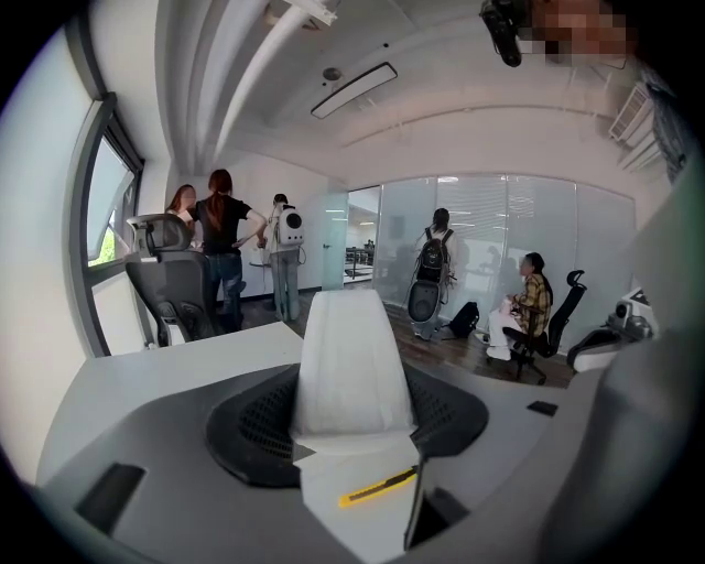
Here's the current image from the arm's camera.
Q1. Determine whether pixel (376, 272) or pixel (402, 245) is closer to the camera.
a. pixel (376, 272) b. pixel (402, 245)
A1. b.

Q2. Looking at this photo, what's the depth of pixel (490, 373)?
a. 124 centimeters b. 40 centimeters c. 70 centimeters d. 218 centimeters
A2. a.

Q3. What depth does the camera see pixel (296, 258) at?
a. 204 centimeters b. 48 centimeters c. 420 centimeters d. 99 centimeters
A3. a.

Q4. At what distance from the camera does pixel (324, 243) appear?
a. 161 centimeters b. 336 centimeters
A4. b.

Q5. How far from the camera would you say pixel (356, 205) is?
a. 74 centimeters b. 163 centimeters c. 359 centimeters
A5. c.

